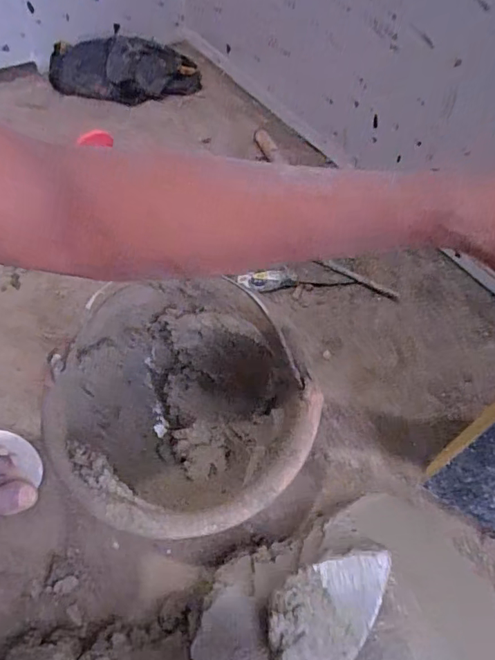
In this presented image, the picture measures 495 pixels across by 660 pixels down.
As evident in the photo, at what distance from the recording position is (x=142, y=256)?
0.991ft

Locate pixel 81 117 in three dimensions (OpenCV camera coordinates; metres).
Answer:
(-0.341, -0.436, 1.004)

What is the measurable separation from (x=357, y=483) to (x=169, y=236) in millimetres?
402

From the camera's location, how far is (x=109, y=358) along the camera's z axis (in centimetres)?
49.3

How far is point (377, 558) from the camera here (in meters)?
0.49

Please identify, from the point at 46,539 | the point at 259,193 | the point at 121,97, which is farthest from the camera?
the point at 121,97

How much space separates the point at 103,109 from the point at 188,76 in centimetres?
18.6

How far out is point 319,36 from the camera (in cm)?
87.1

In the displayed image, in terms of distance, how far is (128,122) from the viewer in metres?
1.01

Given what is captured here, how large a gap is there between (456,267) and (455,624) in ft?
1.61

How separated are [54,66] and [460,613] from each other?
1.09 m

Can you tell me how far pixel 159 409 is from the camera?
1.817 ft

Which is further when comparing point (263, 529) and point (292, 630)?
point (263, 529)

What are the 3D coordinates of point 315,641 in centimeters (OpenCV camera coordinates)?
(6.3, 28.6, 44.9)

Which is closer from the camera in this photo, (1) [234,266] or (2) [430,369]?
(1) [234,266]

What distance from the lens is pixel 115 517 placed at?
1.260 feet

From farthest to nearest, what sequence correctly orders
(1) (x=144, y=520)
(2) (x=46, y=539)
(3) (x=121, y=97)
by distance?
1. (3) (x=121, y=97)
2. (2) (x=46, y=539)
3. (1) (x=144, y=520)

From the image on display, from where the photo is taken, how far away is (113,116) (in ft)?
3.29

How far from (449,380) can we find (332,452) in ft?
0.66

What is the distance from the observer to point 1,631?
1.533ft

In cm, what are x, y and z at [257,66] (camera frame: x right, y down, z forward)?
(2.1, -55.2, 102.1)

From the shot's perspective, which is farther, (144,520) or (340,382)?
(340,382)

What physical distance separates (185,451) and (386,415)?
270mm
